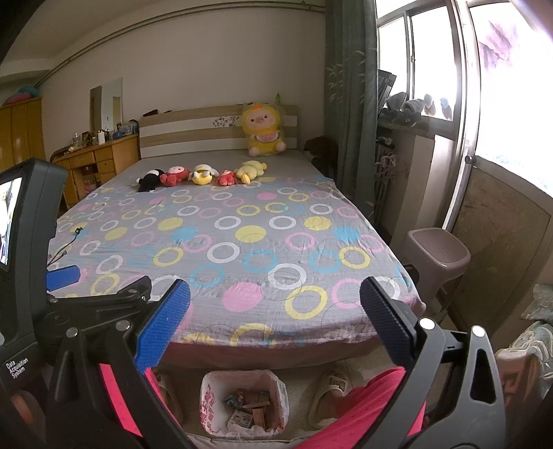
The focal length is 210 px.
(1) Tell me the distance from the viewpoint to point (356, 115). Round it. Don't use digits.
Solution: one hundred twenty-one centimetres
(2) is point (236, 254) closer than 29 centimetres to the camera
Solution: no
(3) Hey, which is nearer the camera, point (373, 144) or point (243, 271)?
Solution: point (243, 271)
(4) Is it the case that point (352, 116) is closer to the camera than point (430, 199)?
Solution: no
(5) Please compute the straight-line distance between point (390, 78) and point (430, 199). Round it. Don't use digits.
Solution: ninety-six centimetres
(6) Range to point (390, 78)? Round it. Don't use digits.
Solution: one hundred thirteen centimetres
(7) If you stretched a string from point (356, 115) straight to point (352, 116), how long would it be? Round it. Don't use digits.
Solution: three centimetres
